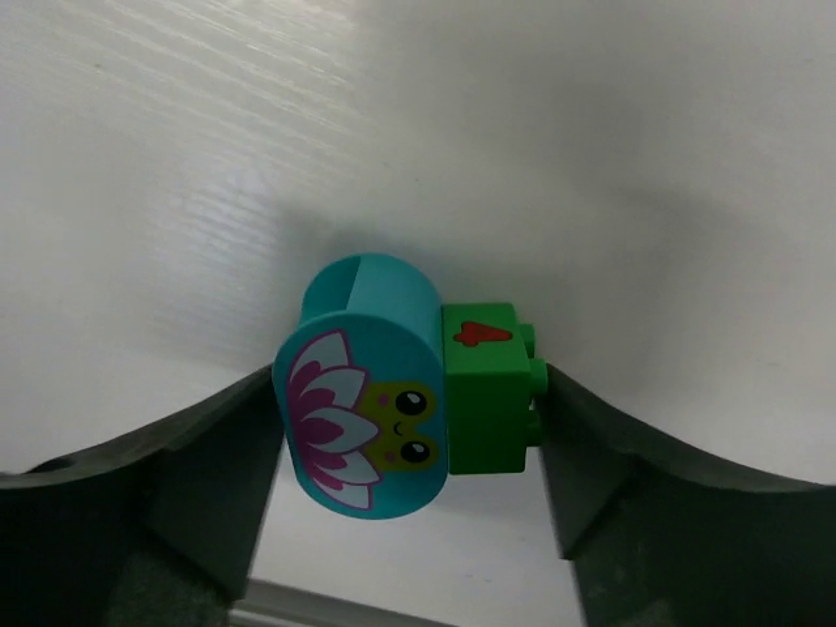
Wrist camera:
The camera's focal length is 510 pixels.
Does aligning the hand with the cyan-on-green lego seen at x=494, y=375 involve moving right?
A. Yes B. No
A. Yes
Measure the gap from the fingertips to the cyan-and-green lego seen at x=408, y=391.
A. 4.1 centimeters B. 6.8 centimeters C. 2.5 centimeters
A. 4.1 centimeters
